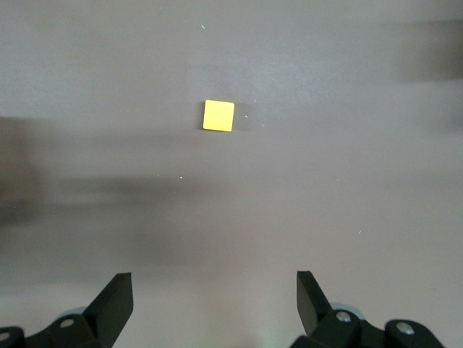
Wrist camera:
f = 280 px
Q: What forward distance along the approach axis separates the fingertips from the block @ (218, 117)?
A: Approximately 33.1 cm.
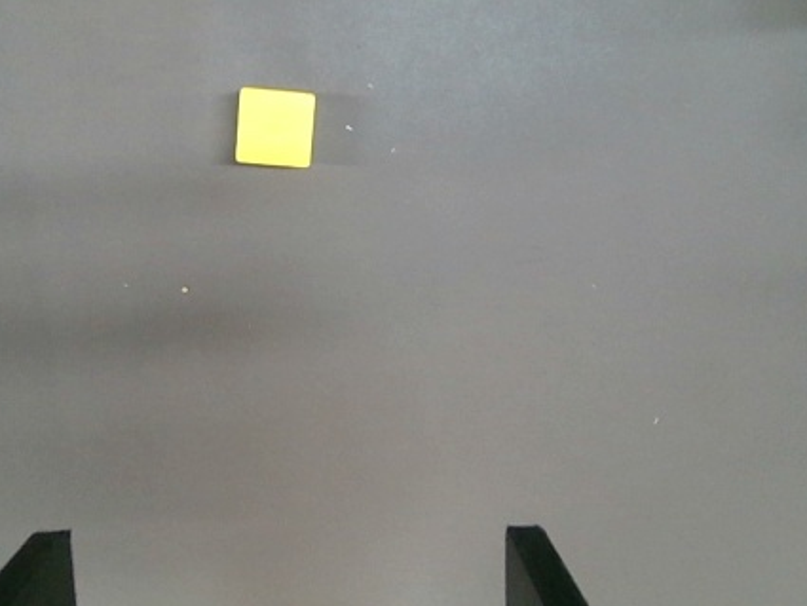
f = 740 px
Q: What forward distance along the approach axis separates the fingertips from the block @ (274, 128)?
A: Approximately 33.6 cm.
